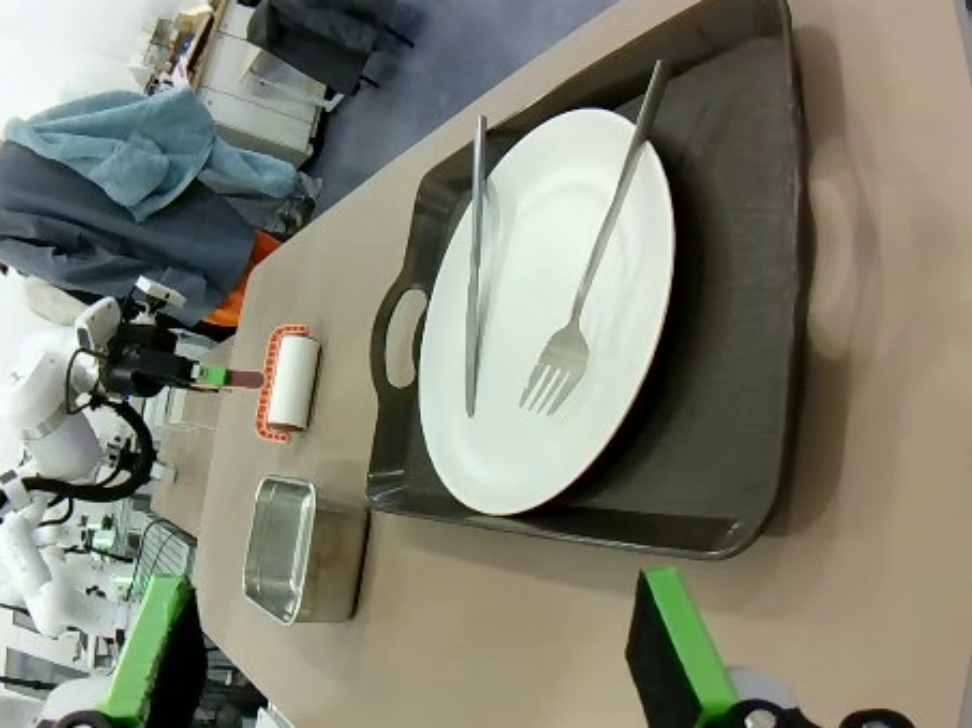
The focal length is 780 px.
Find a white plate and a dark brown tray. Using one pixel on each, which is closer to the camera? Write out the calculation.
White plate: pixel (518, 458), depth ≈ 45.6 cm
Dark brown tray: pixel (743, 220), depth ≈ 35.7 cm
Depths: 35.7 < 45.6
Answer: dark brown tray
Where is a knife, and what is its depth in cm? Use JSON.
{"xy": [475, 265], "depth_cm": 54.7}
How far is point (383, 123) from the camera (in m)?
3.441
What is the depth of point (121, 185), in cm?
188.9
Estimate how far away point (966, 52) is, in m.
0.257
